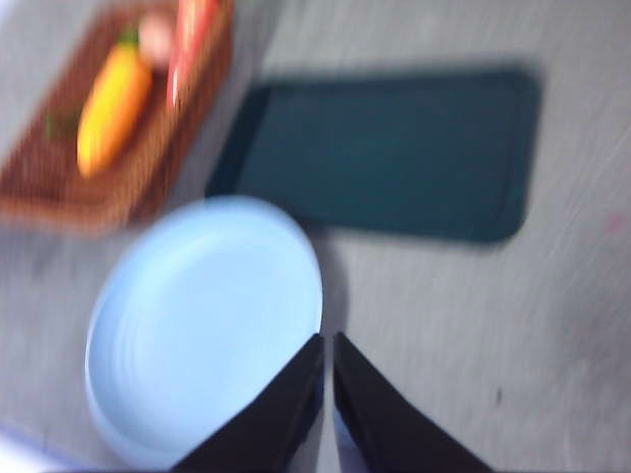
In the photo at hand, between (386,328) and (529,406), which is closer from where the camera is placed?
(529,406)

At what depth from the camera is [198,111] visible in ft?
1.471

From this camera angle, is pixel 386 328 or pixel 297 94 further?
pixel 297 94

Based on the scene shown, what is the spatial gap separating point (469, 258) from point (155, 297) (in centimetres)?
25.6

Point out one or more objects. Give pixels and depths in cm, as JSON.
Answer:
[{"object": "plate", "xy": [207, 319], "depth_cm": 36.4}, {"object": "basket", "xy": [52, 187], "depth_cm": 49.1}]

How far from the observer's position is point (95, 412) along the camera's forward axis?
34.6 cm

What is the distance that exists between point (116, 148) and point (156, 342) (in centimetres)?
21.0

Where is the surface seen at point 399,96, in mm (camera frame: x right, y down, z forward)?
(70, -117, 384)

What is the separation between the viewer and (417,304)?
306 millimetres

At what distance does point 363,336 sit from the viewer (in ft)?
1.019

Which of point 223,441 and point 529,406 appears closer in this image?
point 223,441

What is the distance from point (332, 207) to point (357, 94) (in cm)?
11.3

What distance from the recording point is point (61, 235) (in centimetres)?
47.3

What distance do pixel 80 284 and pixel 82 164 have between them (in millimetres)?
118

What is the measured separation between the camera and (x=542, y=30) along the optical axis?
1.199ft

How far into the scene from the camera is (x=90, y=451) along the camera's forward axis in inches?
13.84

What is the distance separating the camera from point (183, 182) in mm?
443

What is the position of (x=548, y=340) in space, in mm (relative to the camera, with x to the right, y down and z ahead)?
(137, 61, 269)
